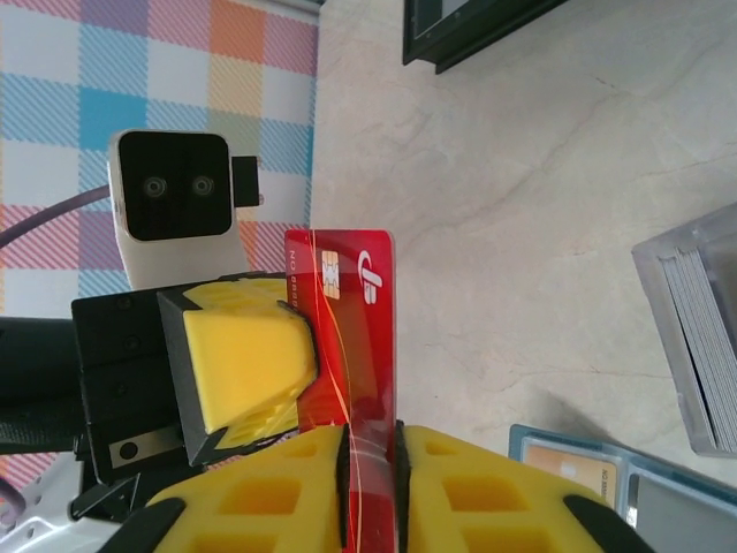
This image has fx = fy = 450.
<question>The point at <135, 366> is it farther from camera than the point at <529, 237>? True or false?</question>
<answer>false</answer>
<question>The point at <479, 372> is it farther from camera than the point at <538, 149>? True or false?</question>
<answer>true</answer>
<question>The point at <156, 381> is it farther from camera than the point at <457, 99>? True or false?</question>
<answer>false</answer>
<question>Looking at this photo, what's the depth of the point at <124, 206>, in cm? A rough figure will do.</question>
<answer>~17 cm</answer>
<question>What's the straight distance from the point at <135, 366> over to the point at <124, 206>, in cm? A rough figure will do.</question>
<answer>~6 cm</answer>
<question>What is the distance between the point at <538, 149> and the point at <529, 237>, measured point to point, in cm? A rough figure will do.</question>
<answer>~7 cm</answer>
<question>Roughly how far is the point at <457, 99> from the point at <479, 372> in the actual scene, in cm? A rough figure will do.</question>
<answer>~25 cm</answer>
